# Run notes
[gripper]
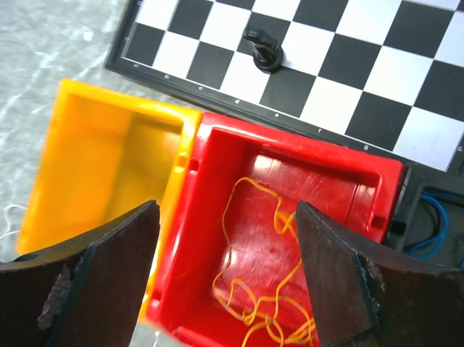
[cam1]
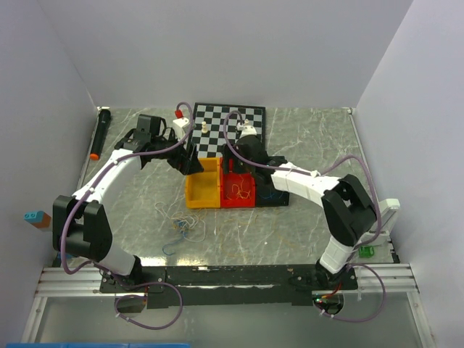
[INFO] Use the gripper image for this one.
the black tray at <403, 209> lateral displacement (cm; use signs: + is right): +9.2
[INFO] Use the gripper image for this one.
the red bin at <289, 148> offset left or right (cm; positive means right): +3.6
